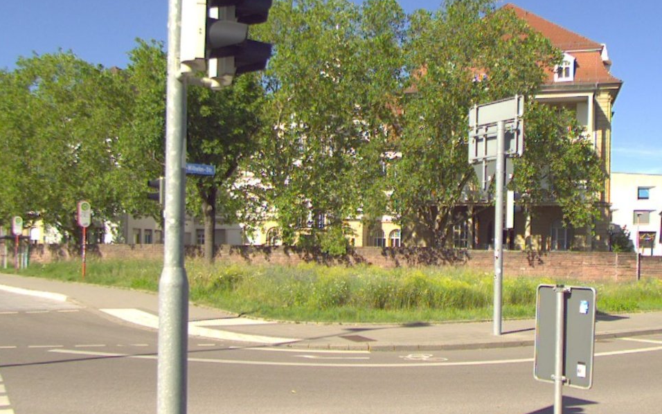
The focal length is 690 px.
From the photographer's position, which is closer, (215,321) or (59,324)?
(59,324)

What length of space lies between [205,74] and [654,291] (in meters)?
26.8

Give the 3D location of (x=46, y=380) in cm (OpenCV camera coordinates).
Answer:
(-340, 199, 815)

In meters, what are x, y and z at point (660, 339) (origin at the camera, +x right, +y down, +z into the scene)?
(7.48, 2.89, 15.30)

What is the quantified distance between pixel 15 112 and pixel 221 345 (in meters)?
49.2

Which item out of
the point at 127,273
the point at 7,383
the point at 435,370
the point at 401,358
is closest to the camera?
the point at 7,383

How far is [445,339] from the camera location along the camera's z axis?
13.6 meters

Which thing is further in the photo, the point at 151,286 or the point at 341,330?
the point at 151,286

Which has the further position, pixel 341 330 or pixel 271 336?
pixel 341 330

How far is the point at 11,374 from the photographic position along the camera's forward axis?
8.38 m

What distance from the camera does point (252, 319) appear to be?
15.8m

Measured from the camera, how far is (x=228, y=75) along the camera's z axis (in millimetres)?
3946

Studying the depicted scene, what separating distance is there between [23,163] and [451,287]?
52902 mm

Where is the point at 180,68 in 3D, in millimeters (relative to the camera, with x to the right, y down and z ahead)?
(-792, -696, 3689)

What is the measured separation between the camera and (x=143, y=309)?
17328 mm

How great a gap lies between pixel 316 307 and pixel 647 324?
8.83 m

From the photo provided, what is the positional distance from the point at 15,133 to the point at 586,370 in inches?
2102

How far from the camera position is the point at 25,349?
1042cm

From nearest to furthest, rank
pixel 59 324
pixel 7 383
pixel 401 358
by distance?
1. pixel 7 383
2. pixel 401 358
3. pixel 59 324

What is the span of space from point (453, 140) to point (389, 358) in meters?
29.1

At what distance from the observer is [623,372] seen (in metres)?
10.1

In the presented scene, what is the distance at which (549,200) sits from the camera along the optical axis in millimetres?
52204

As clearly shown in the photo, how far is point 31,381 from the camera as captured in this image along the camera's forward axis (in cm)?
804
